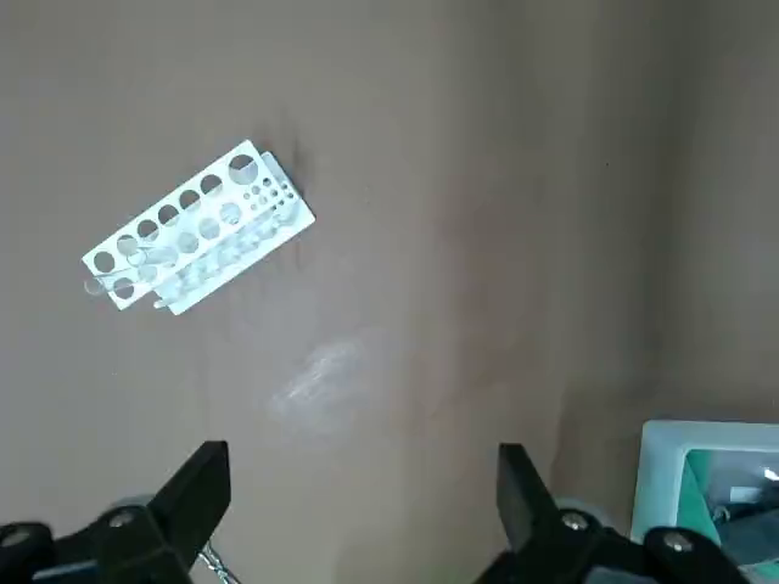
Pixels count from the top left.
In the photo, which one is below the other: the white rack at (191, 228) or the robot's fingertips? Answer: the robot's fingertips
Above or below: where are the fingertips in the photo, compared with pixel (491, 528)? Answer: above
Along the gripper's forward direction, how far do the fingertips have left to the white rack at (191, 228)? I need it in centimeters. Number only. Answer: 34.5
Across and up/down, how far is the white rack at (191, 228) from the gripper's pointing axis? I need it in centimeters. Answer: 20.6 left, 8.1 up
